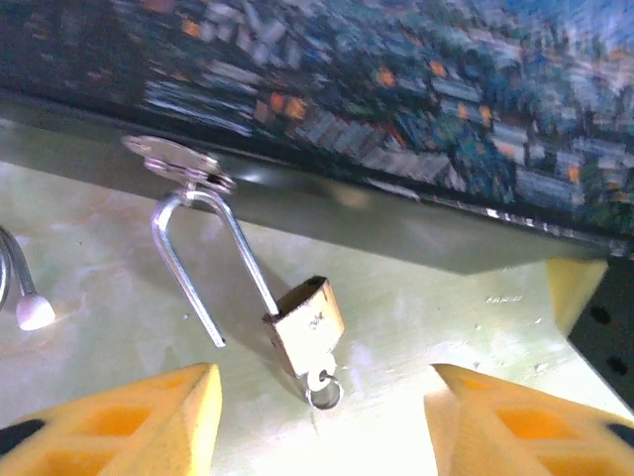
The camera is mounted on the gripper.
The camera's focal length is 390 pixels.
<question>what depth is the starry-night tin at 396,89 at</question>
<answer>Somewhere near 9.3 cm.</answer>
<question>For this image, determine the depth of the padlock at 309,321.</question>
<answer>14.3 cm, roughly.</answer>
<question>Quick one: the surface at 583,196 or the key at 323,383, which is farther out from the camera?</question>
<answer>The farther one is the key at 323,383.</answer>
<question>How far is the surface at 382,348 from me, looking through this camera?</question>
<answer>That's 16.5 cm.</answer>
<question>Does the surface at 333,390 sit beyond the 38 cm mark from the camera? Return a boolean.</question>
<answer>False</answer>
